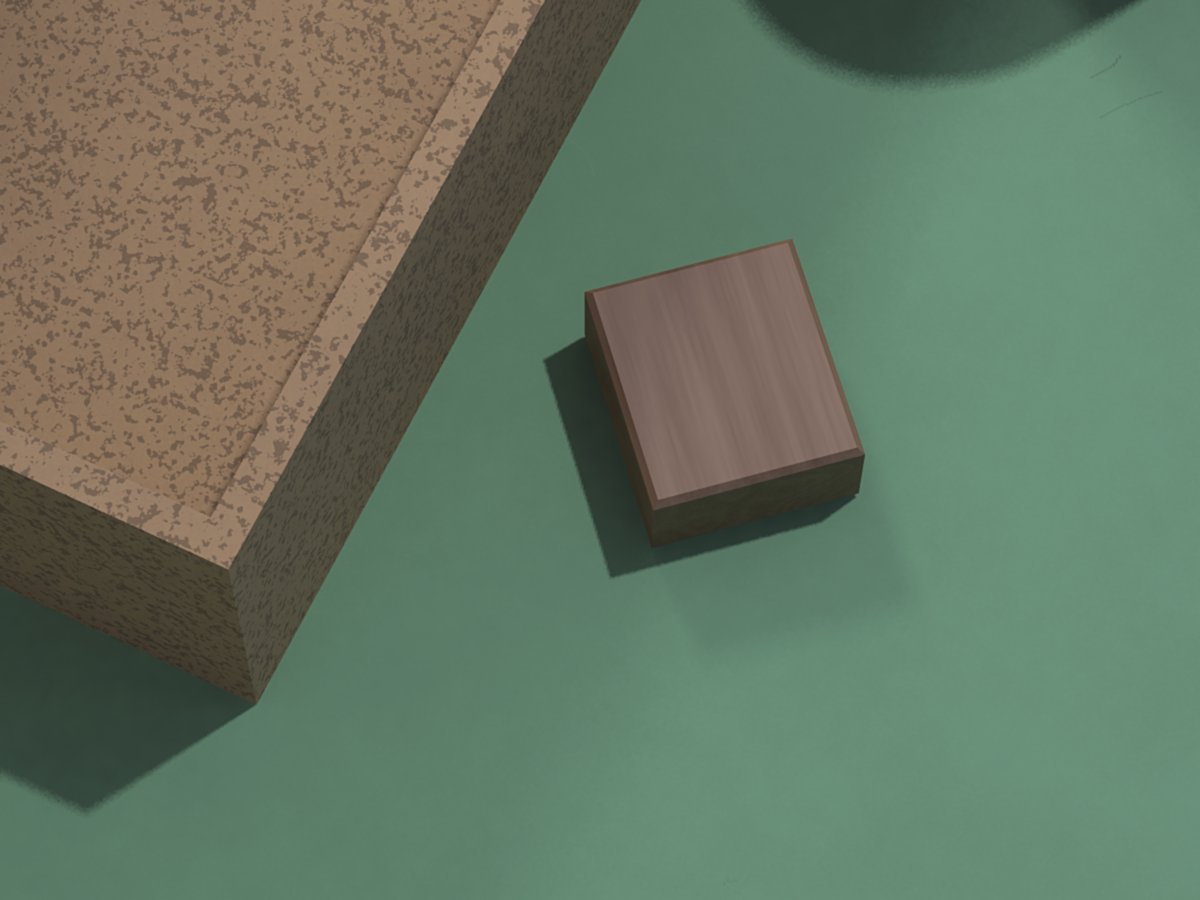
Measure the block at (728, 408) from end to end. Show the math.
Real span ≈ 5.4 cm
Edge pixels: (684, 266), (763, 518)
Apparent span = √((763 − 684)² + (518 − 266)²) = 264 px
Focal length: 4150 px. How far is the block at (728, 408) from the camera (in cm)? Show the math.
Depth = focal length × real span ÷ apparent span = 4150 × 5.4 ÷ 264 = 84.9 cm
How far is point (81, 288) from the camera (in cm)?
87.2
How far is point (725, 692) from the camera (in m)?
0.841
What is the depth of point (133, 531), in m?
0.776
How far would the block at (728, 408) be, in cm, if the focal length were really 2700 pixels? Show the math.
Depth = focal length × real span ÷ apparent span = 2700 × 5.4 ÷ 264 = 55.2 cm
